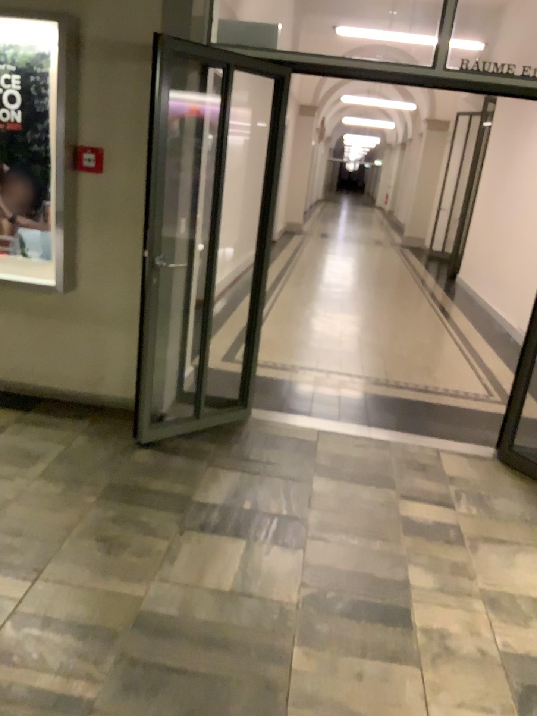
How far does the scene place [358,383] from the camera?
476 cm

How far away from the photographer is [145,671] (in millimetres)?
1948

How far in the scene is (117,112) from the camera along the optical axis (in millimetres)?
3344

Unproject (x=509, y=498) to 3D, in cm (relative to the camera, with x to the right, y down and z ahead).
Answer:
(133, 81, 331)

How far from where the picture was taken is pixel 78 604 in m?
2.20

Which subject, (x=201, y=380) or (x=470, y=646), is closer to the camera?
(x=470, y=646)

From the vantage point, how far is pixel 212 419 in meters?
3.70

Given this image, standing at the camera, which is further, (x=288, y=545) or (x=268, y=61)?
(x=268, y=61)

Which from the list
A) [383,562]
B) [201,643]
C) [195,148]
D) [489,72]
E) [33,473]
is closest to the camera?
[201,643]

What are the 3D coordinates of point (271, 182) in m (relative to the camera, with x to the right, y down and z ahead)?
(0.02, -0.99, 3.52)

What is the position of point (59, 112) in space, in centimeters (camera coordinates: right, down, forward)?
(-115, -131, 330)

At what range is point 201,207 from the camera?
3.75 metres

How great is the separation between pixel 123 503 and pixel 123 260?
1.47 m

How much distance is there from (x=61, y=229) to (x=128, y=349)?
81 cm

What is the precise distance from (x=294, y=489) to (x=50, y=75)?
8.48 feet

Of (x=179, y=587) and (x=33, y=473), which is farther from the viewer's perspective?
(x=33, y=473)

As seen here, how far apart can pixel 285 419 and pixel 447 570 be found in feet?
5.11

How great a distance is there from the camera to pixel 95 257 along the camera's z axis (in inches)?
140

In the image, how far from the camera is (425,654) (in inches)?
85.4

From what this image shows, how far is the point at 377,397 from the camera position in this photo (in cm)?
454

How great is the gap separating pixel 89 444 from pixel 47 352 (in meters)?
0.80

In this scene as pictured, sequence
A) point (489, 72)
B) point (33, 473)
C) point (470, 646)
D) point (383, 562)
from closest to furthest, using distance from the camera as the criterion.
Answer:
1. point (470, 646)
2. point (383, 562)
3. point (33, 473)
4. point (489, 72)

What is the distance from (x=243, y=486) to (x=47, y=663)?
1.35m
